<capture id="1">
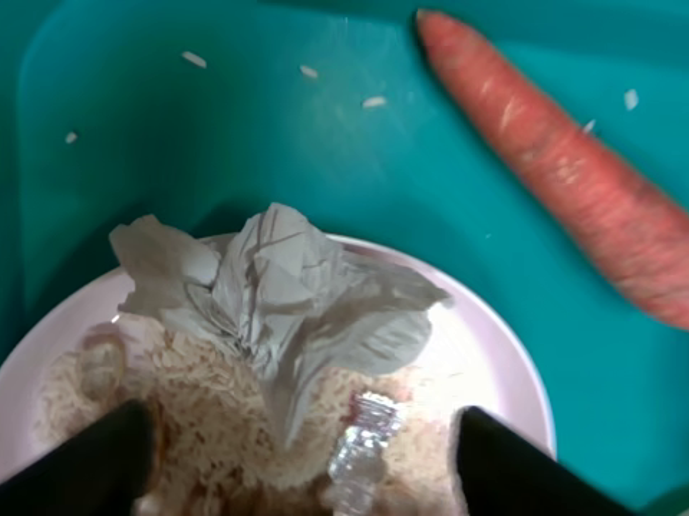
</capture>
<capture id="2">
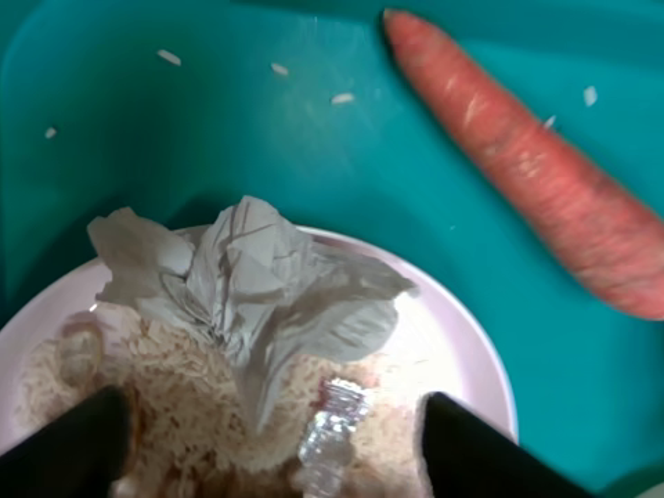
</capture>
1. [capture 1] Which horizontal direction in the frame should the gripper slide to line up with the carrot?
right
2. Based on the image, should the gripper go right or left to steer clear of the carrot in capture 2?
left
